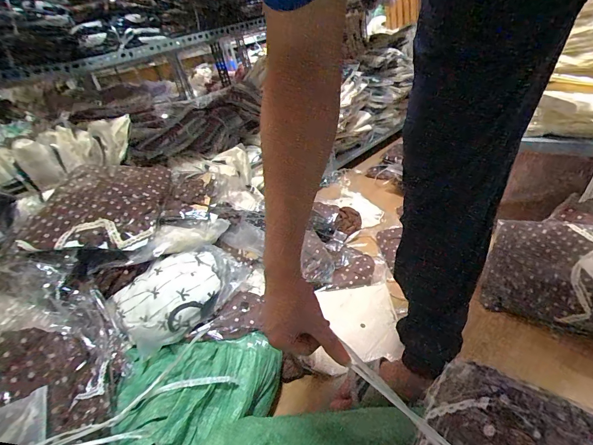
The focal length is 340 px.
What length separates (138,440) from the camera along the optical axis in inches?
20.12

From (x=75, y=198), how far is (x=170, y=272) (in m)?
0.30

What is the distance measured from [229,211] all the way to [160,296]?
1.036 ft

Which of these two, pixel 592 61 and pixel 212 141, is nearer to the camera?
pixel 592 61

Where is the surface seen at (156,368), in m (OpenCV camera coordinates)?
(-0.242, 0.253, 0.588)

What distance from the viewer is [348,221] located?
46.66 inches

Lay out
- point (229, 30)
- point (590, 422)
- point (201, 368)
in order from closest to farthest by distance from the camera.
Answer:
1. point (590, 422)
2. point (201, 368)
3. point (229, 30)

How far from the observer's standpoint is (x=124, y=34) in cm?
93.7

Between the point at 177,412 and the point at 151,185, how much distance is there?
502mm

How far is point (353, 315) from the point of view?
823 mm

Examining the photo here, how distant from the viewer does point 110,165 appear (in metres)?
0.92

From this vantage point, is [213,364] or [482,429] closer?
[482,429]

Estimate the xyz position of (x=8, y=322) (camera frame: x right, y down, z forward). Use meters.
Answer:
(-0.522, 0.182, 0.626)

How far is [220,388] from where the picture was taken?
58.1 cm

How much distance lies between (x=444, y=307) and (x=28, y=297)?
0.74m

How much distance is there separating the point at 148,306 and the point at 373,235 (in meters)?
0.76

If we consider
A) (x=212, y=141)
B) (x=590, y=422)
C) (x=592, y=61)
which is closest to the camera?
(x=590, y=422)

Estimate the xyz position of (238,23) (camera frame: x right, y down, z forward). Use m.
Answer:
(-0.192, -0.669, 1.136)

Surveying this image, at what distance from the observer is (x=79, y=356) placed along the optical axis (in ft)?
1.82

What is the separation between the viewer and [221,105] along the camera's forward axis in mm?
1543

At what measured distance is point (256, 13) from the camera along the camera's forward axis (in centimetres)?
117.3

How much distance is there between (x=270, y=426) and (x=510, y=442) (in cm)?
27.6

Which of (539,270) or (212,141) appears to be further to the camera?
(212,141)
